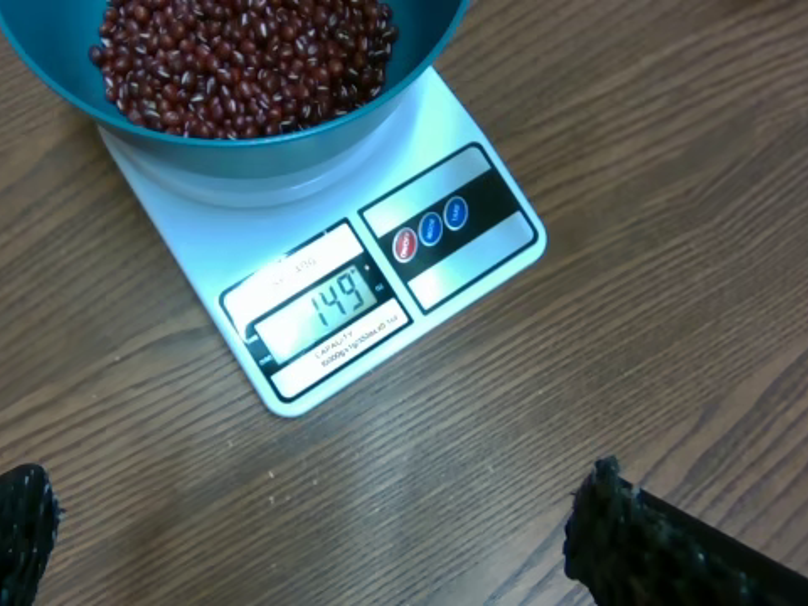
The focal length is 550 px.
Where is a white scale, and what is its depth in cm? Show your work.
Position in the image: (376, 238)
Endpoints: (190, 280), (466, 111)
Span in pixels = √((466 − 190)² + (280 − 111)²) = 324 px
Actual span ≈ 15.0 cm
Distance = focal length × actual span ÷ span in pixels = 550 × 15.0 ÷ 324 = 25.5 cm
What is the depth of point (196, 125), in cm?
21.4
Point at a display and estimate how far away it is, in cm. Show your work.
Position in the image: (339, 300)
Endpoints: (266, 344), (365, 283)
Span in pixels = √((365 − 266)² + (344 − 283)²) = 116 px
Actual span ≈ 5.1 cm
Distance = focal length × actual span ÷ span in pixels = 550 × 5.1 ÷ 116 = 24.2 cm
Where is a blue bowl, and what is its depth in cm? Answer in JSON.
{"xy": [49, 26], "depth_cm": 20.1}
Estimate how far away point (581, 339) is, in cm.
25.9
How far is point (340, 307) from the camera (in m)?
0.242
